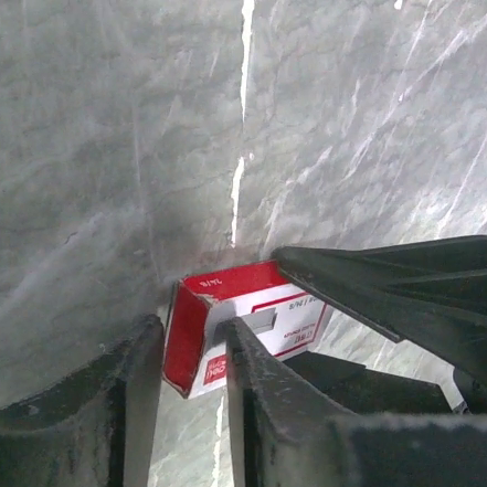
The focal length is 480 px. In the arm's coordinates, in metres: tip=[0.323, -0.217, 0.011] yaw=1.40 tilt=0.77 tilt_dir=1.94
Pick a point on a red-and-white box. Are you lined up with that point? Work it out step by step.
Red-and-white box: at (243, 292)
Spot straight below the gripper: (192, 323)
Error right in the image ~ 0.016 m
Error up in the image ~ 0.008 m
Image right, in the arm's axes = (cos(yaw), sin(yaw)) = (cos(1.40), sin(1.40)) = (0.170, 0.985)
Image up, in the arm's axes = (-sin(yaw), cos(yaw)) = (-0.985, 0.170)
Move = error right * image right + error up * image up = 0.016 * (0.170, 0.985) + 0.008 * (-0.985, 0.170) = (-0.005, 0.017) m
Goal = tip + move = (0.323, -0.217) + (-0.005, 0.017) = (0.318, -0.200) m
Distance to move = sqrt((-0.005)**2 + 0.017**2) = 0.018 m
Lined up (within 0.02 m)? 0.018 < 0.02, so yes
